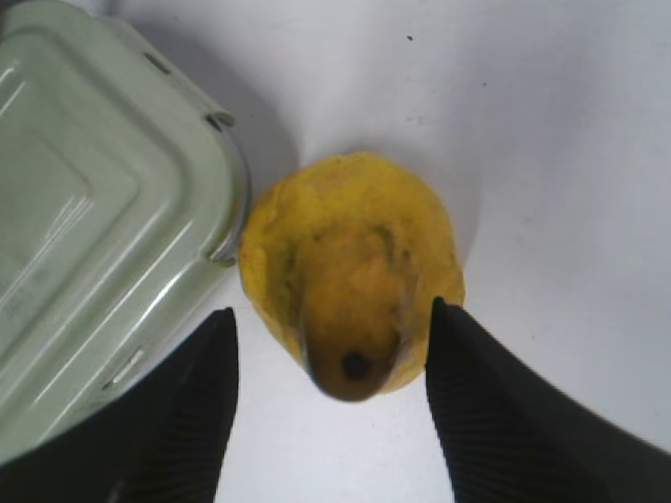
Looking through the camera, the spot at pixel (632, 20) is about 184 millimetres away.
The estimated depth of the spot at pixel (488, 209) from the camera is 191 millimetres.
The spot at pixel (192, 347) and the spot at pixel (532, 201) differ in depth, and the closer of them is the spot at pixel (192, 347).
Between the spot at pixel (203, 403) and the spot at pixel (603, 135), the object deeper in the scene is the spot at pixel (603, 135).
